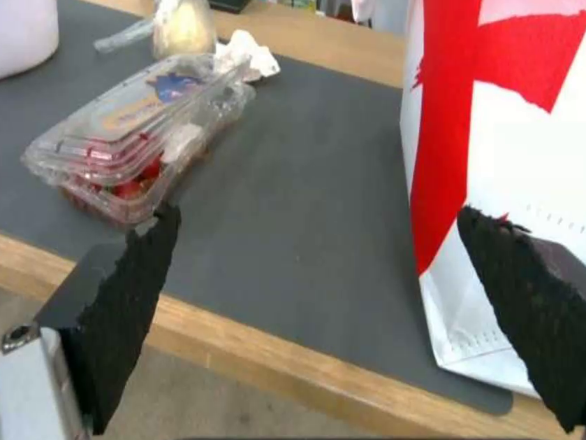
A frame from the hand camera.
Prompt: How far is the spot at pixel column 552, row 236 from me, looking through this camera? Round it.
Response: 17 cm

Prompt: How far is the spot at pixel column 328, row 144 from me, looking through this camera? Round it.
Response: 39 cm

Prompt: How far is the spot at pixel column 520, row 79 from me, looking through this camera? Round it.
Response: 16 cm

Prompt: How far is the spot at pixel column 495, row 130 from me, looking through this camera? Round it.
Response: 17 cm

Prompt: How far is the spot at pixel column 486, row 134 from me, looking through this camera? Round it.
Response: 17 cm

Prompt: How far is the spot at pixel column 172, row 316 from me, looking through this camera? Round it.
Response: 22 cm

